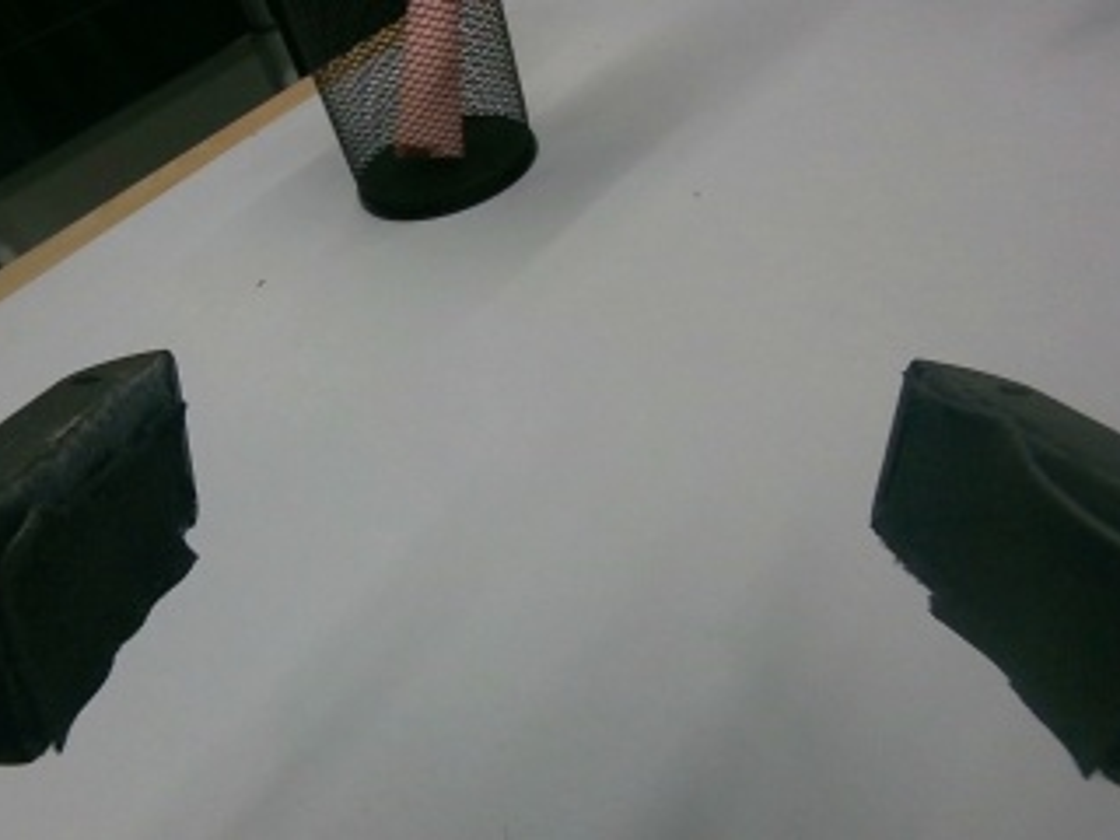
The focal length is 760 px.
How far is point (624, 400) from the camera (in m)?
0.215
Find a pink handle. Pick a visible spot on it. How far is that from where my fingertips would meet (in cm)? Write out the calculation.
Where the fingertips would meet: at (547, 433), depth ≈ 11.2 cm
Pink handle: at (432, 78), depth ≈ 28.8 cm
Ahead = object depth − fingertip depth = 28.8 − 11.2 = 17.6 cm
Right of the fingertips ≈ -2.8 cm
Down from the fingertips ≈ -13.2 cm
Total distance = √(ahead² + right² + down²) = √(17.6² + (-2.8)² + (-13.2)²) = 22.2 cm
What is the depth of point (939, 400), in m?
0.078
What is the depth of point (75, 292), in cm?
36.2
